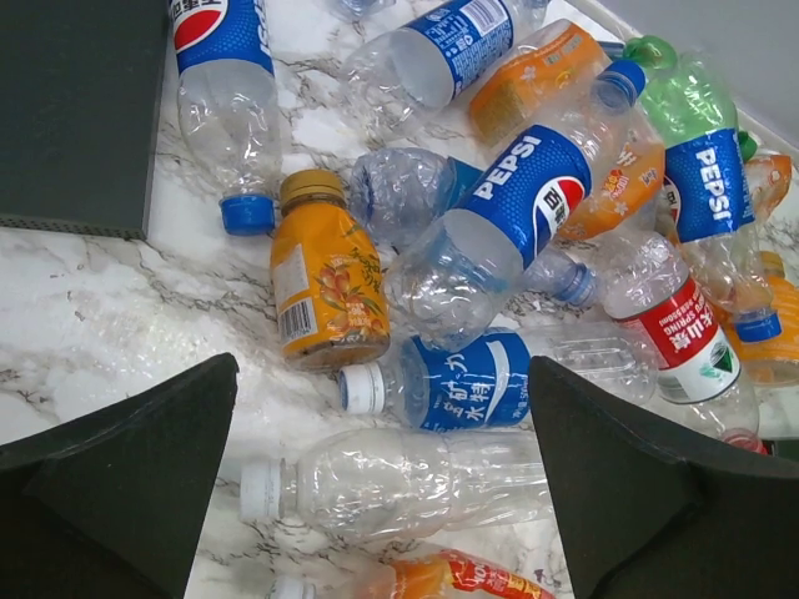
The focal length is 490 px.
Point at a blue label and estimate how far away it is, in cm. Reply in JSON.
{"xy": [215, 30], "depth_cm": 27.6}
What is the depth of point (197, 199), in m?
0.309
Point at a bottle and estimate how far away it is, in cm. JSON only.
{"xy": [229, 115], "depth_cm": 28.1}
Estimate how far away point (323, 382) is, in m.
0.316
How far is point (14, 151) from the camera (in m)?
0.255
